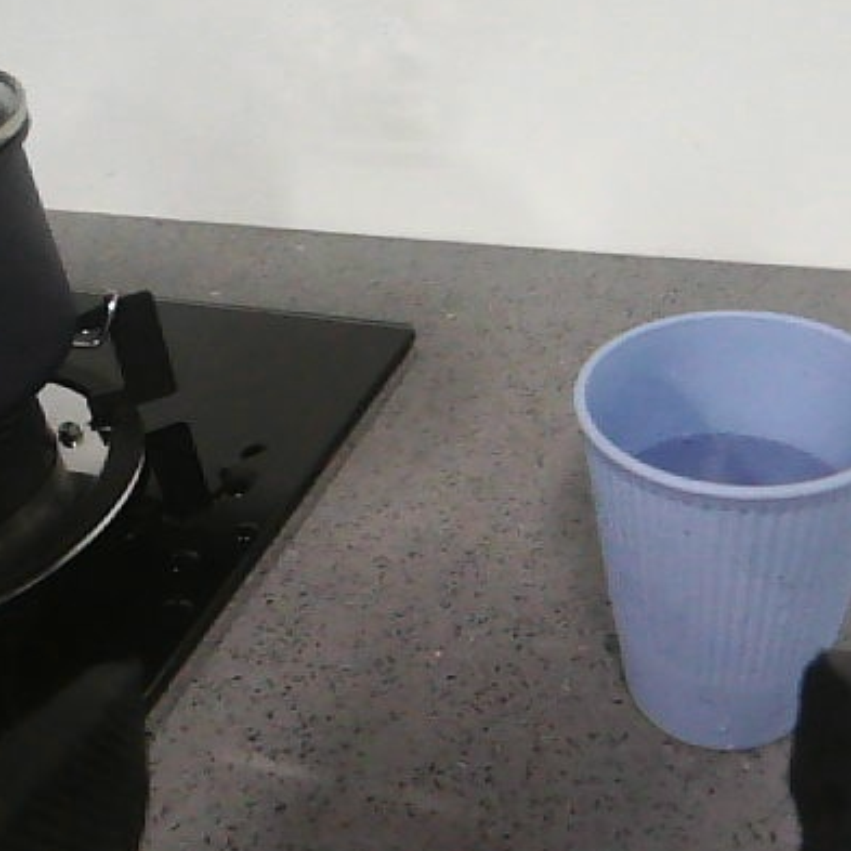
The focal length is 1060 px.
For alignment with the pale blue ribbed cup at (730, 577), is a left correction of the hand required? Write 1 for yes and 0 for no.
0
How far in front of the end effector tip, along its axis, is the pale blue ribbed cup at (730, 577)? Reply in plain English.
The approach-axis offset between the TCP and the pale blue ribbed cup at (730, 577) is 128mm.
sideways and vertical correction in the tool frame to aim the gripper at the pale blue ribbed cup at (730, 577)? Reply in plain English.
The in-plane displacement from the gripper axis to the pale blue ribbed cup at (730, 577) amounts to 61mm to the right and 48mm down.
